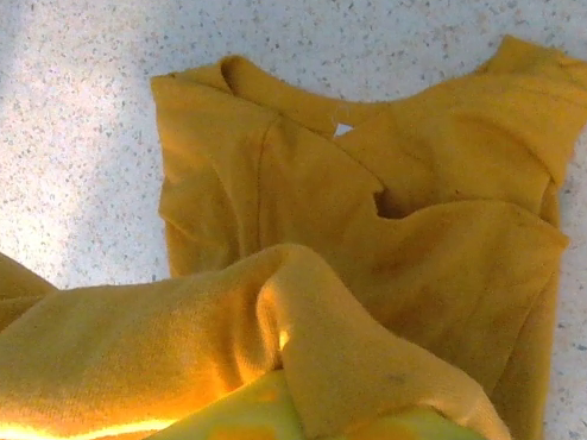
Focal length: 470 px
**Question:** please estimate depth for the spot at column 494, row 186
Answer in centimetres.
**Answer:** Close to 18.8 centimetres.

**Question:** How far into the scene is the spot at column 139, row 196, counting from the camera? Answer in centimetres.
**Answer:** It's roughly 31.7 centimetres from the lens.

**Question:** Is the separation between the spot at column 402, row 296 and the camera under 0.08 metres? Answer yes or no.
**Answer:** No.

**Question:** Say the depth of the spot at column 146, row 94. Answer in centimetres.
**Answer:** It's roughly 30.8 centimetres from the lens.

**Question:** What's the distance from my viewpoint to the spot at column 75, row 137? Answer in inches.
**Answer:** Its depth is about 13.6 inches.

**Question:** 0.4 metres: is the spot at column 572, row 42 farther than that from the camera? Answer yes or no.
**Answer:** No.

